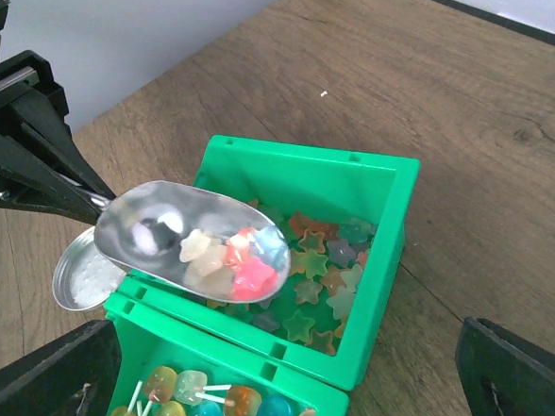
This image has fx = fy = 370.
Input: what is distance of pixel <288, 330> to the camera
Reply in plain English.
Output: Pixel <288, 330> has a depth from the camera of 24.1 cm.
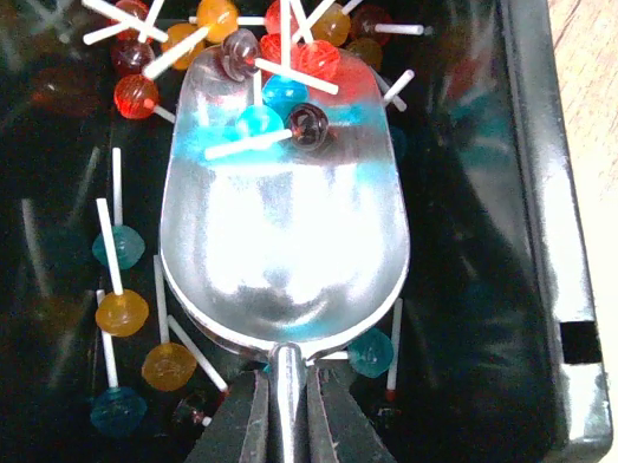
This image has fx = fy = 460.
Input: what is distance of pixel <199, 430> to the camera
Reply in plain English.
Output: Pixel <199, 430> has a depth from the camera of 12.9 cm.
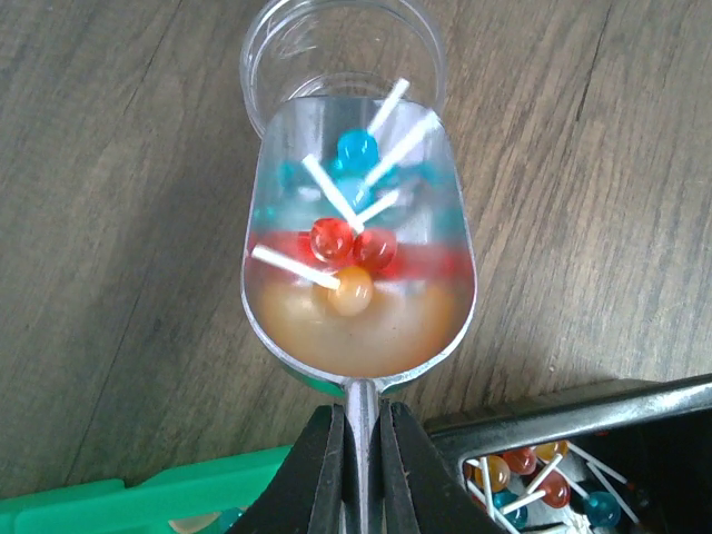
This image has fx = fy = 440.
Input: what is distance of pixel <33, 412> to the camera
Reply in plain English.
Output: Pixel <33, 412> has a depth from the camera of 20.7 cm.
